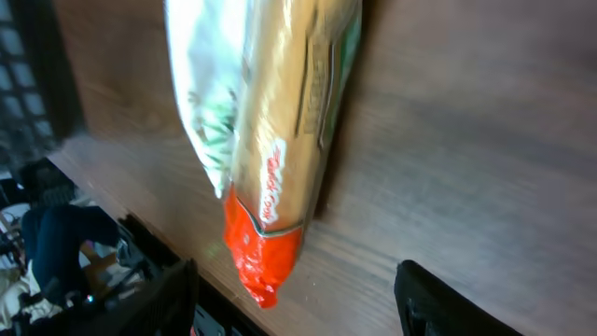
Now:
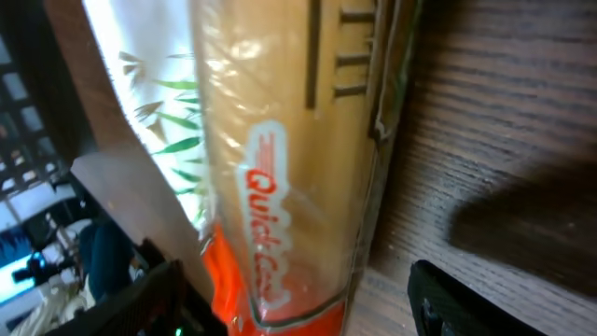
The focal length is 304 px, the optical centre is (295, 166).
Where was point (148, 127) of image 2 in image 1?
[196, 131]
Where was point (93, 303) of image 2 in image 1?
[38, 289]
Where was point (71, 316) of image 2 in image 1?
[14, 302]
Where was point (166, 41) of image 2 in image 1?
[211, 83]
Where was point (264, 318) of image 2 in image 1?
[263, 228]
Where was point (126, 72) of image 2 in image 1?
[189, 101]
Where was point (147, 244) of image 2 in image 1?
[131, 218]
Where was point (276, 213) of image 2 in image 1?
[277, 176]
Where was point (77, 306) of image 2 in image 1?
[19, 291]
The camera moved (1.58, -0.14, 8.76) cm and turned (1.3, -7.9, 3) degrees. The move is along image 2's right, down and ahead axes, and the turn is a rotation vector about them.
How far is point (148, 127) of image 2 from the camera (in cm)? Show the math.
Match in image 1: (196, 131)
Lens distortion: small
Corrected for the turn = (196, 131) rotated by (-1.3, 7.9, -3) degrees = (239, 143)
Shift in x = 239 - 148 = 91 px
Pixels from centre = 239 - 295 = -56 px
Depth = (focal length * move right - pixels from centre * move ahead) / shift = (304 * 1.58 - (-56) * 8.76) / 91 = (480.32 - (-490.56)) / 91 = 970.88 / 91 = 10.7 cm
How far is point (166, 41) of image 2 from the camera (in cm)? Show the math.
Match in image 1: (211, 83)
Lens distortion: small
Corrected for the turn = (211, 83) rotated by (-1.3, 7.9, -3) degrees = (251, 96)
Shift in x = 251 - 166 = 85 px
Pixels from centre = 251 - 295 = -44 px
Depth = (focal length * move right - pixels from centre * move ahead) / shift = (304 * 1.58 - (-44) * 8.76) / 85 = (480.32 - (-385.44)) / 85 = 865.76 / 85 = 10.2 cm
